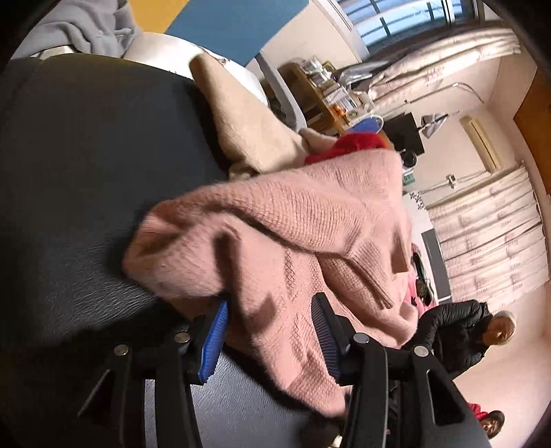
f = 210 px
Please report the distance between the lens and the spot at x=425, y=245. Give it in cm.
220.7
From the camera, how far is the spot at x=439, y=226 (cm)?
219.0
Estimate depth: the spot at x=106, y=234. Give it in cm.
11.2
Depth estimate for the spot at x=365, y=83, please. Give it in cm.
106.1
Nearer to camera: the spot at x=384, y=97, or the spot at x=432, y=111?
spot at x=384, y=97
